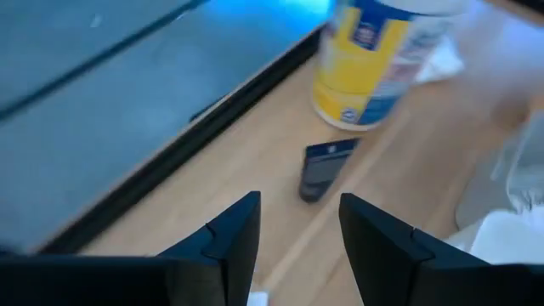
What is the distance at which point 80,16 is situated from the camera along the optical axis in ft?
5.379

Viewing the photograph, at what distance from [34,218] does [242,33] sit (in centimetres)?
137.8

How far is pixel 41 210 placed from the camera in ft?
3.574

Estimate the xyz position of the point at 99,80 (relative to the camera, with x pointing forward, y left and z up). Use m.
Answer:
(1.423, 0.916, 0.394)

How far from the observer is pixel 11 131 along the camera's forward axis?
49.00 inches

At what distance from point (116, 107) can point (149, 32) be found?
55.7cm

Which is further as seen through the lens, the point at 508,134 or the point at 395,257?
the point at 508,134

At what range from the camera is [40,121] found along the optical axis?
1280 mm

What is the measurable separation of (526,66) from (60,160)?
154.5cm

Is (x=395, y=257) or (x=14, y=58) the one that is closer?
(x=395, y=257)

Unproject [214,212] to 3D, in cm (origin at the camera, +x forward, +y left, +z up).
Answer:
(28.2, 6.1, -5.9)

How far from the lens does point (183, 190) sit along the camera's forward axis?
0.291m

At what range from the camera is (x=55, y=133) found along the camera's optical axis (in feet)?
4.125

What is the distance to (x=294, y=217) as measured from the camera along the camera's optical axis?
0.286 meters

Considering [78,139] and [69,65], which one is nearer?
[78,139]

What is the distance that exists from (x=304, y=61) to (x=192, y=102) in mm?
1118

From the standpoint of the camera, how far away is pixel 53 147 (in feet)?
4.008

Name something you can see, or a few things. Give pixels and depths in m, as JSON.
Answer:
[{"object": "small black tube", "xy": [324, 167], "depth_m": 0.234}]
